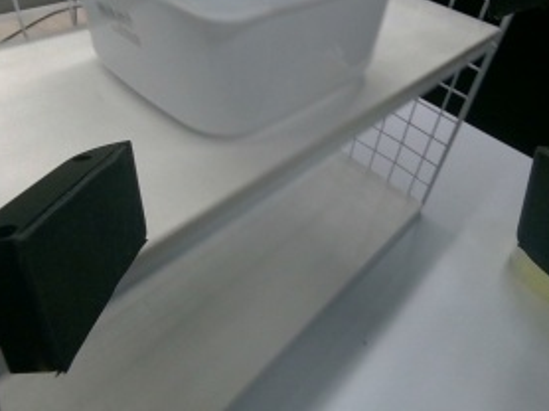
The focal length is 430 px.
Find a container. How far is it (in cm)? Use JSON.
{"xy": [234, 20], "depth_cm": 13.7}
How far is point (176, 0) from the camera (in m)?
0.137
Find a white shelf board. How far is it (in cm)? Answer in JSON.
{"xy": [186, 336], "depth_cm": 30.4}
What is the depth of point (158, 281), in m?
0.333
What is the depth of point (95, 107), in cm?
18.2
